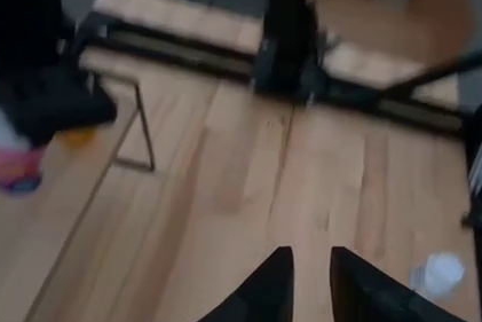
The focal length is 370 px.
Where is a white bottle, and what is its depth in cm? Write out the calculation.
Location: (436, 277)
Opposite edges: (424, 262), (452, 290)
Size in the image = √((452 − 424)² + (290 − 262)²) = 40 px
True size ≈ 4.9 cm
Depth = focal length × true size ÷ size in the image = 370 × 4.9 ÷ 40 = 45.3 cm
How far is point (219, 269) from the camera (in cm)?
50.7
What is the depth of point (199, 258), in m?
0.511
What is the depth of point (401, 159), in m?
0.661
